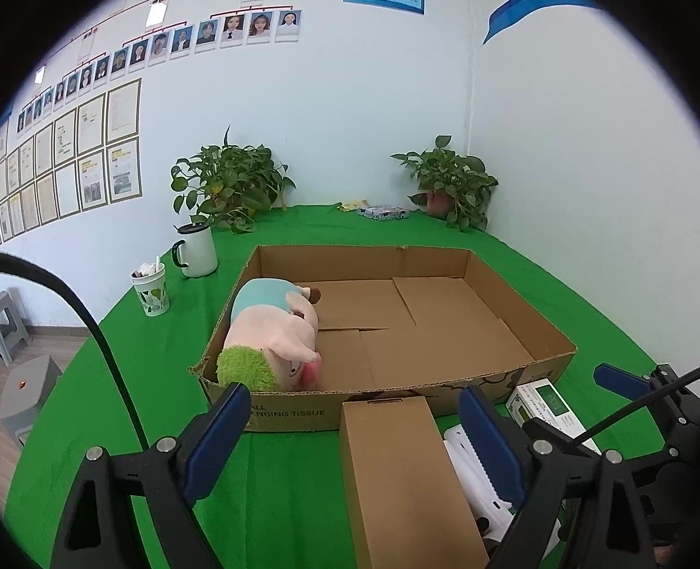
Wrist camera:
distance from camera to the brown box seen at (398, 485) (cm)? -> 16.4 cm.
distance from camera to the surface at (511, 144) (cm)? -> 90.8 cm.
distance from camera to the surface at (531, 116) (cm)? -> 75.7 cm.
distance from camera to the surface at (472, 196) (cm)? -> 101.4 cm.
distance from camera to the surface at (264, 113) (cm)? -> 108.0 cm.
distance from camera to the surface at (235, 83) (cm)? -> 98.3 cm.
